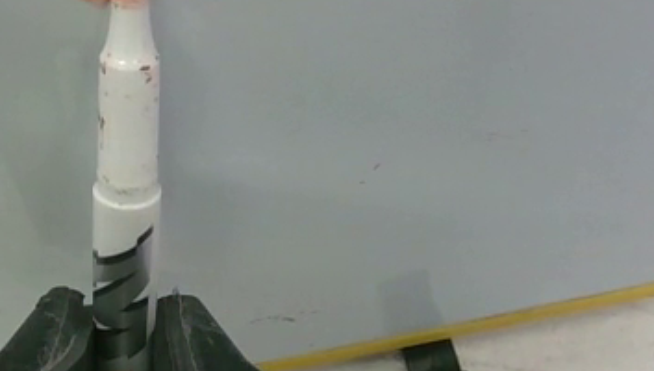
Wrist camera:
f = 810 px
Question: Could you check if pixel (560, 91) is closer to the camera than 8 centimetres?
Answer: no

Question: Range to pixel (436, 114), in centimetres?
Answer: Around 14.1 centimetres.

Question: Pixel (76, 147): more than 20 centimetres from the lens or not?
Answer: no

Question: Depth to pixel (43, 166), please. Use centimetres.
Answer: 12.4 centimetres or so.

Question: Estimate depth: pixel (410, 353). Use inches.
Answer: Around 8.8 inches.

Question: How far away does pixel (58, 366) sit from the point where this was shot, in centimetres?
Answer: Pixel (58, 366) sits about 9.5 centimetres away.

